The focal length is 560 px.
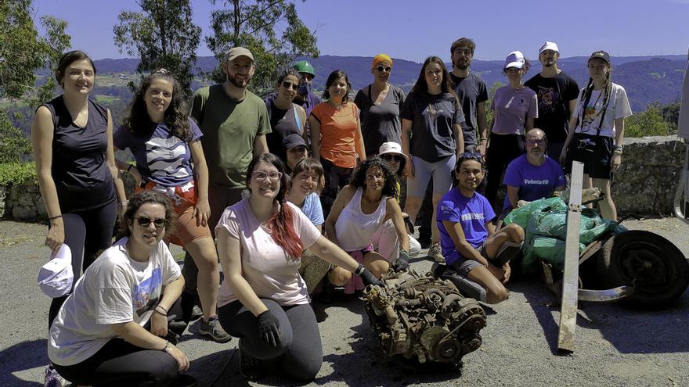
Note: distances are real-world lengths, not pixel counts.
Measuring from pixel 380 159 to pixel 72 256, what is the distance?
2.43 meters

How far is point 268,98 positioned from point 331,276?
1900mm

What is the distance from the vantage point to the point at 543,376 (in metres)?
3.41

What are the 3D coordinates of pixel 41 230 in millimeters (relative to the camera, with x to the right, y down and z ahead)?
(-4423, 536, 8211)

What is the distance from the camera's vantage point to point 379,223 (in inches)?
184

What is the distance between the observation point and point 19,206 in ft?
28.5

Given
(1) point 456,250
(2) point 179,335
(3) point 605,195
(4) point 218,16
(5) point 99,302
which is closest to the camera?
(5) point 99,302

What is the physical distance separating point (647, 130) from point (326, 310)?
41.5 metres

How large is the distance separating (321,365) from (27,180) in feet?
23.2

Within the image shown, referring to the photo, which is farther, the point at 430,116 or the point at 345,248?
the point at 430,116

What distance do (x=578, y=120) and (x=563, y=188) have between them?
745 mm

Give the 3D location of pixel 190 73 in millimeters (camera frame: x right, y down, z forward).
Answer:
(-5459, -4278, 19984)

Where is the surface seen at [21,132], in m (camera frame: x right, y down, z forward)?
(-12.12, -2.29, 21.14)

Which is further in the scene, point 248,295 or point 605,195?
point 605,195

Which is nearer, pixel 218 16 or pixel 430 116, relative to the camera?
pixel 430 116

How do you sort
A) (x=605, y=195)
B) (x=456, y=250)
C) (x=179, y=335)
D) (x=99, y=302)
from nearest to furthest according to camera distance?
(x=99, y=302) < (x=179, y=335) < (x=456, y=250) < (x=605, y=195)

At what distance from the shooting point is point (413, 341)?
10.8ft

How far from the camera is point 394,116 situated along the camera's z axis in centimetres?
582

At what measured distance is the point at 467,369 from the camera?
3.50 m

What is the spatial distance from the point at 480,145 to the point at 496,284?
2.43m

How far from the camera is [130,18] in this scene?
1917 cm

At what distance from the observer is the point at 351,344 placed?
390 cm

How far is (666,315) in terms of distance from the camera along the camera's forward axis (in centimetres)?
429
